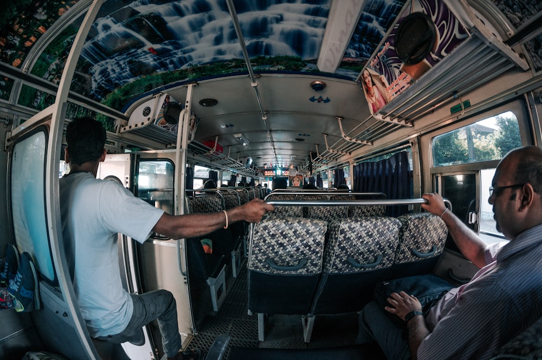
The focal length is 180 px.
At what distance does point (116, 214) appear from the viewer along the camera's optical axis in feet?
4.11

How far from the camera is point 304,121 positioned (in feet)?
17.8

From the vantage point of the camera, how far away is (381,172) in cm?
529

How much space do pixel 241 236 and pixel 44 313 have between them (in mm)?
4079

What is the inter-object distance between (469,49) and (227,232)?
13.9ft

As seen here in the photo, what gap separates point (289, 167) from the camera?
18938 millimetres

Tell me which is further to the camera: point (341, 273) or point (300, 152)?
point (300, 152)

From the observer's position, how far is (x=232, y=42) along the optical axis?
8.46ft

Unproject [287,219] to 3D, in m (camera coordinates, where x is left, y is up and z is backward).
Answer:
(-0.16, -0.38, -1.72)

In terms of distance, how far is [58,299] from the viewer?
3.88 ft

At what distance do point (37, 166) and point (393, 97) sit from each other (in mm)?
3915

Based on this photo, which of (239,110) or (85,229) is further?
(239,110)

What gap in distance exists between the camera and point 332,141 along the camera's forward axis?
7168mm

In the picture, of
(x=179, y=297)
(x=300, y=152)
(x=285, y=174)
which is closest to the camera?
(x=179, y=297)

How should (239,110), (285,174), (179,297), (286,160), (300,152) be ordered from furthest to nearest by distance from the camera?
(285,174) → (286,160) → (300,152) → (239,110) → (179,297)

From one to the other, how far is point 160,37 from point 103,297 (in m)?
2.96

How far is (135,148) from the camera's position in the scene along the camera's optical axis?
421 cm

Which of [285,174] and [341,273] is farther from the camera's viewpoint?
[285,174]

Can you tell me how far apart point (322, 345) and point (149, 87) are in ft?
16.6

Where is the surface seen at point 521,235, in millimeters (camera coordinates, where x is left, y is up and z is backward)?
(-1407, -309, -1019)

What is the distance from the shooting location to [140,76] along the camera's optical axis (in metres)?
3.10

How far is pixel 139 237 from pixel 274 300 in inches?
60.5

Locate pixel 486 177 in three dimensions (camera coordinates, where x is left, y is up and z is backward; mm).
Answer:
(-2747, 31, -2303)
